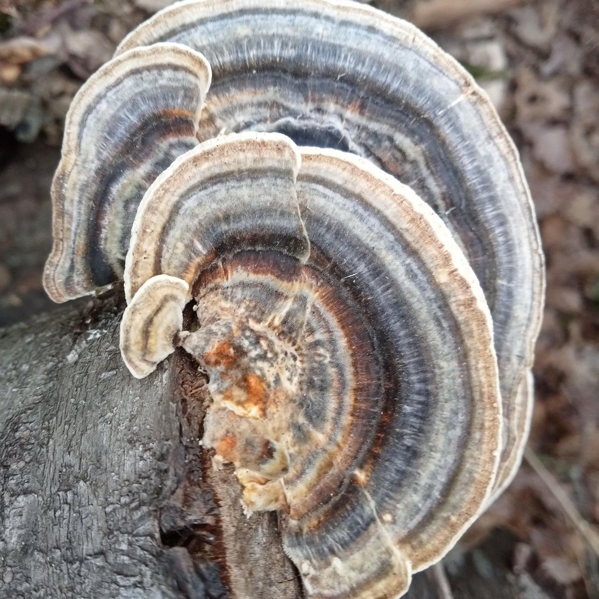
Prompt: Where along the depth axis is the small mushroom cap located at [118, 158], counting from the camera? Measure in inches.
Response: 3.7

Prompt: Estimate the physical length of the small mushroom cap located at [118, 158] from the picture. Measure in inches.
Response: 1.5

